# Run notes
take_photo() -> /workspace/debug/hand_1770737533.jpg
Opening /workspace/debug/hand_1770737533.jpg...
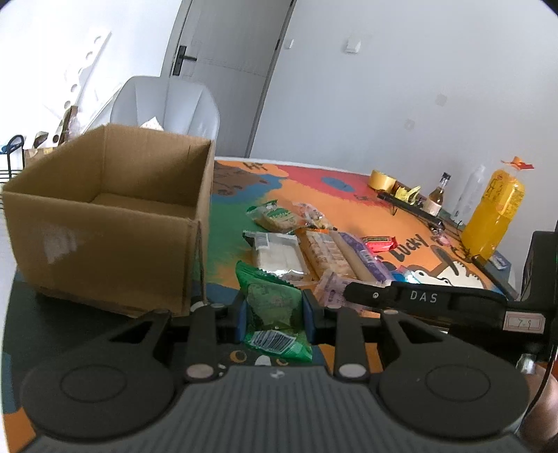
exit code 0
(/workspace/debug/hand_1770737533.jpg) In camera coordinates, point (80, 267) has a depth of 0.139 m.
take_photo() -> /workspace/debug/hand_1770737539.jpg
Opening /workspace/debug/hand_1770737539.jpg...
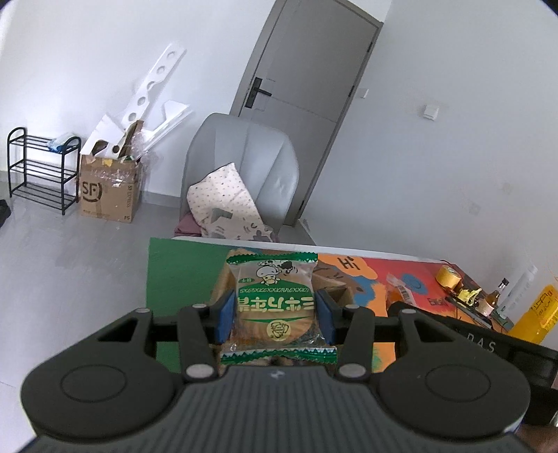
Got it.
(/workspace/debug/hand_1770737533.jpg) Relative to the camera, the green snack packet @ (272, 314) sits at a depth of 0.131 m.
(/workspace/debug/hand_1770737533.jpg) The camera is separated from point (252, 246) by 0.293 m.
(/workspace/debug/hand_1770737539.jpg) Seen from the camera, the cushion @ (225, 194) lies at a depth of 0.970 m.
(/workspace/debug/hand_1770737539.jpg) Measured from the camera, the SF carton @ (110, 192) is 1.353 m away.
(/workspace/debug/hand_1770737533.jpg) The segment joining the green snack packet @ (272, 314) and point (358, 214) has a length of 0.416 m.
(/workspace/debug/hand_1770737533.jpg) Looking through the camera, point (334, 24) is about 1.275 m away.
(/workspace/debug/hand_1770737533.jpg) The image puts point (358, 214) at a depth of 0.507 m.
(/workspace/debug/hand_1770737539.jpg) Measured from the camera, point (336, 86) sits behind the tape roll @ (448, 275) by 1.123 m.
